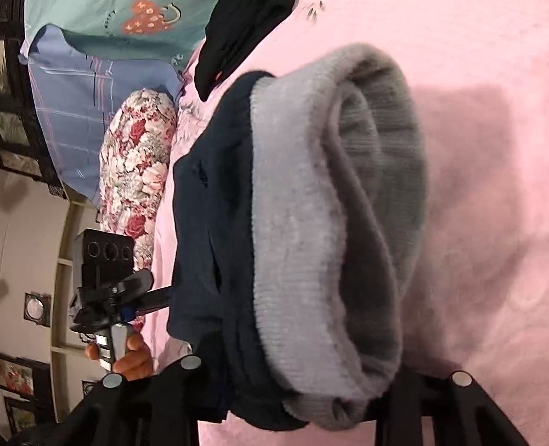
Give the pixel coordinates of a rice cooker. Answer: I can't spot any rice cooker.
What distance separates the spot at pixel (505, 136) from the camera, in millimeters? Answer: approximately 70 millimetres
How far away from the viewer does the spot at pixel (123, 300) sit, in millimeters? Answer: approximately 206 millimetres
